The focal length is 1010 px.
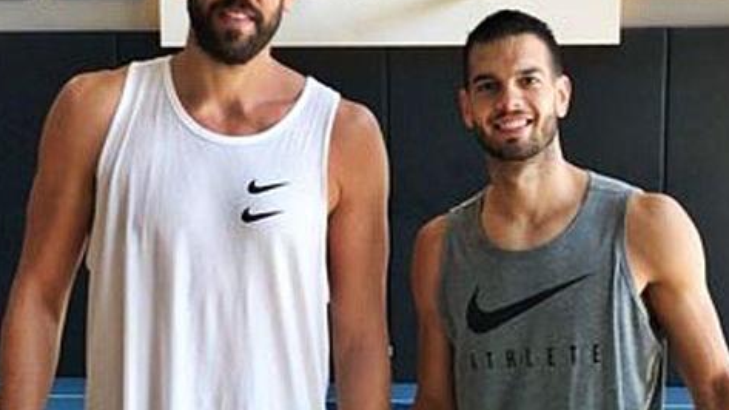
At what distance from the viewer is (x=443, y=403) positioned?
171 centimetres

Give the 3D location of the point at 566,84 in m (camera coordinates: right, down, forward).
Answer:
(0.32, -0.19, 1.61)

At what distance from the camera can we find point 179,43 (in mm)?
6009

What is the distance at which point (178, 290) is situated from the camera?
1524mm

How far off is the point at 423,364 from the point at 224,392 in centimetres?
36

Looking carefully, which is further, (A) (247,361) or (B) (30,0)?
(B) (30,0)

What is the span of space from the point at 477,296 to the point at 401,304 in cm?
481

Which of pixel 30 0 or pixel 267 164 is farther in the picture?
pixel 30 0

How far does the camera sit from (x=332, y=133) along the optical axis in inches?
62.9

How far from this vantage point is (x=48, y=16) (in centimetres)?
663

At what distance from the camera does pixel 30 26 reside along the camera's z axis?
664cm

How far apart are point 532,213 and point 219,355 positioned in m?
0.54

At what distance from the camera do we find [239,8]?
1.52 metres

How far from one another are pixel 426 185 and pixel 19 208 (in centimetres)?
265

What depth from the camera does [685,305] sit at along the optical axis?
1.55 meters

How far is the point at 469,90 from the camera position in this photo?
1609 millimetres

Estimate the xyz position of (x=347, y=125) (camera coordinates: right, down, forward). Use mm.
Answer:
(-27, -127, 1606)

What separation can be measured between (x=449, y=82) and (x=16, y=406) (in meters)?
4.91

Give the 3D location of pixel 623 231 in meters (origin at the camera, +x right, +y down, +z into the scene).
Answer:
(0.41, 0.04, 1.57)

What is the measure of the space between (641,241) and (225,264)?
0.64 meters
